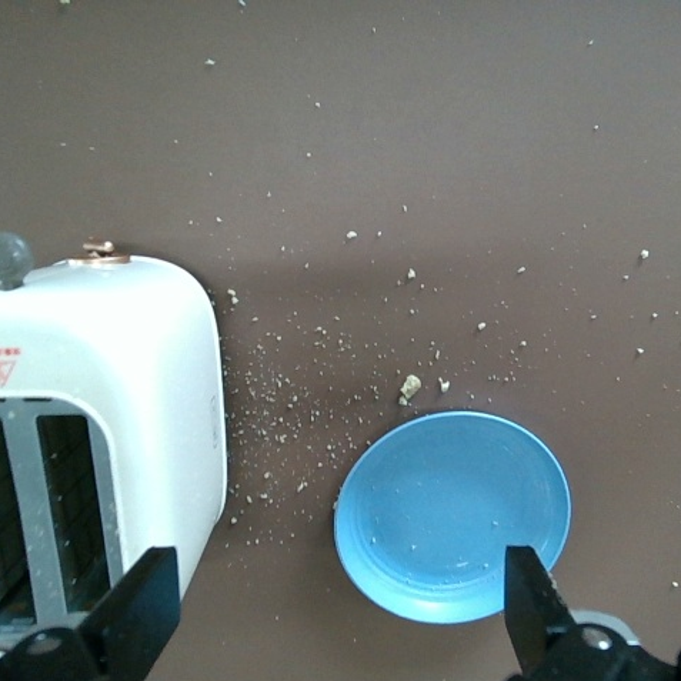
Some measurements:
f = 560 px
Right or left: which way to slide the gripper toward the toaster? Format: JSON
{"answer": "left"}

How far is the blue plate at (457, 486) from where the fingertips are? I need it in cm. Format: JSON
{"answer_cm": 32.1}

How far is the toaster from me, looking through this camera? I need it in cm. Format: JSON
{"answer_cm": 27.2}

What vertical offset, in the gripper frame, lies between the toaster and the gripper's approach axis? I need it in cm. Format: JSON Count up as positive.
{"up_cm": 2.2}

